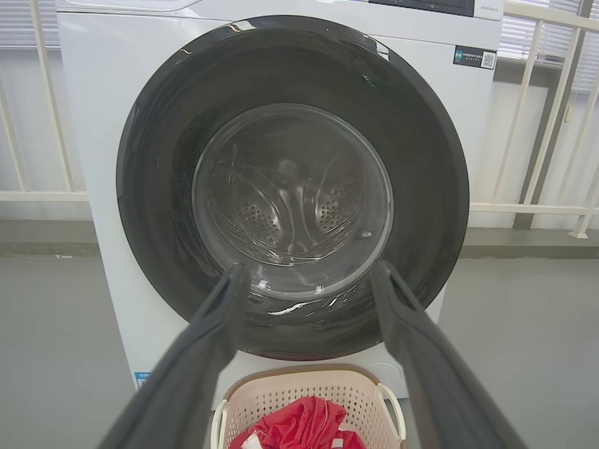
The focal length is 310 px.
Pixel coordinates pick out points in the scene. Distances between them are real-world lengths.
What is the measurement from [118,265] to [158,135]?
0.238 metres

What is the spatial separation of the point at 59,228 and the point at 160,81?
4.815 ft

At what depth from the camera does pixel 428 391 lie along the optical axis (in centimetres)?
5.8

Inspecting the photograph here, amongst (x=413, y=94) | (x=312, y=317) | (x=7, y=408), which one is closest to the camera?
(x=413, y=94)

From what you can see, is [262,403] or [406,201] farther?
[262,403]

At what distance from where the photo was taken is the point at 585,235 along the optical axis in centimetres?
158.9

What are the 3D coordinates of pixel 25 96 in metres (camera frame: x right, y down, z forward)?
(-1.166, -0.545, 1.350)

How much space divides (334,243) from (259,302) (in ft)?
0.554

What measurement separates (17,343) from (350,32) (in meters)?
1.159

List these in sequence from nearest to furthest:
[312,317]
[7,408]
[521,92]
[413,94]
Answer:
[413,94], [312,317], [7,408], [521,92]

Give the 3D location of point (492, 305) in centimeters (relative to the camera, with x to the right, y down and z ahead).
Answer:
(73.1, 30.6, 107.0)

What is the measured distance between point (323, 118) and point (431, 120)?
149mm

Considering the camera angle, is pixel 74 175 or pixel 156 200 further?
pixel 74 175

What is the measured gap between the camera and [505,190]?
1611mm

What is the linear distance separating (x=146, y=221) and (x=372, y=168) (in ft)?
1.147

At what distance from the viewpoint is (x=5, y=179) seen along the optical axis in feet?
4.800

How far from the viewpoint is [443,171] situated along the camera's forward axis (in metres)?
0.407

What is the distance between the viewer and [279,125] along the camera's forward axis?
1.520ft

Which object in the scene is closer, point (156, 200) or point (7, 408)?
point (156, 200)

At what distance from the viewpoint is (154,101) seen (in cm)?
41.1

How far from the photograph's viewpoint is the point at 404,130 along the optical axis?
41.4 centimetres

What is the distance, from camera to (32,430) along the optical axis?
625mm

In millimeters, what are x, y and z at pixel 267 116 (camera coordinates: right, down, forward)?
(-45, -157, 457)
